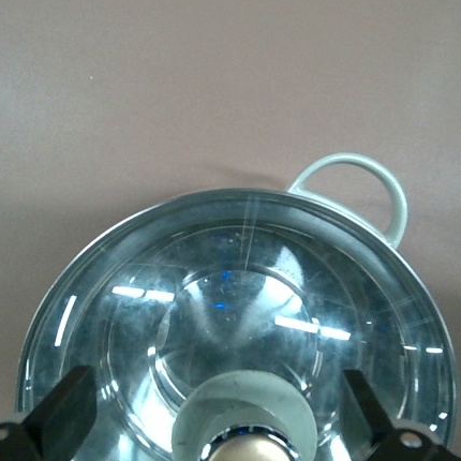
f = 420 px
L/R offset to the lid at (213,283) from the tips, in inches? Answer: 0.4 inches left
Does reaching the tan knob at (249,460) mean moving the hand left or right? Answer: right
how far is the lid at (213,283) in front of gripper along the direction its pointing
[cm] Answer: approximately 12.3 centimeters
